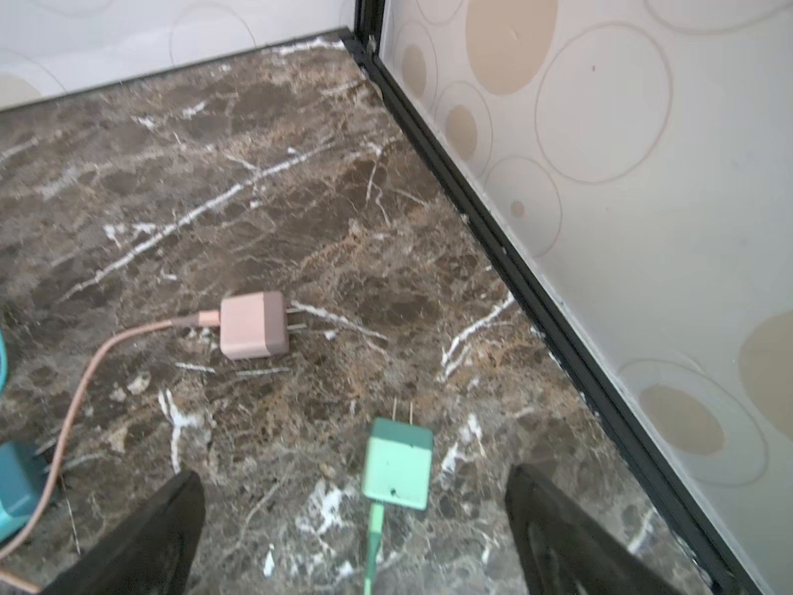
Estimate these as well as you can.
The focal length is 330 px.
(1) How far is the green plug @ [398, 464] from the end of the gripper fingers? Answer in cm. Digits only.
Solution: 13.2
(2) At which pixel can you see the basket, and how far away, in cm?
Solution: not in view
